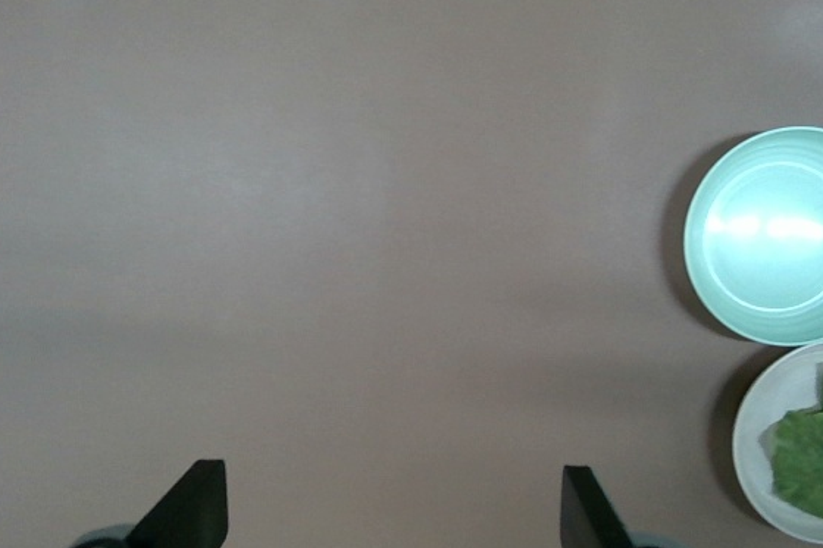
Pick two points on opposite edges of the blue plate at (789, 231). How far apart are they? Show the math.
Physical size ≈ 19.8 cm
Opposite edges: (789, 128), (789, 344)
Size in the image = 344 - 128 = 216 px
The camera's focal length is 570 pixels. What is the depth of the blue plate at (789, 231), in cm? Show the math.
Depth = focal length * physical size / size in the image = 570 * 19.8 / 216 = 52.2 cm
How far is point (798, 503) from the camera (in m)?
0.543
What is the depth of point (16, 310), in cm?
55.2
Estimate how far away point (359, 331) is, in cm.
54.9
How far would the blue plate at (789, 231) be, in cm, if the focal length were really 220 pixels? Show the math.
Depth = focal length * physical size / size in the image = 220 * 19.8 / 216 = 20.2 cm
